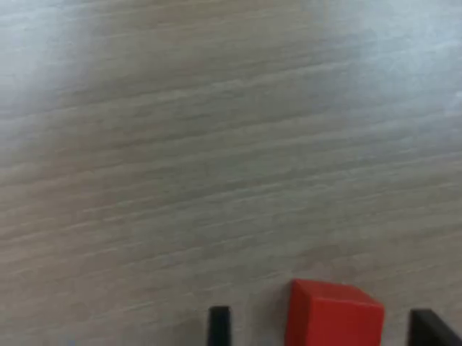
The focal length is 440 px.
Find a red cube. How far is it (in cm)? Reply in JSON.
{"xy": [329, 313], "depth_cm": 14.6}
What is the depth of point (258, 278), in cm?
17.0
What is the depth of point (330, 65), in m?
0.173
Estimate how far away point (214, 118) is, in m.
0.168
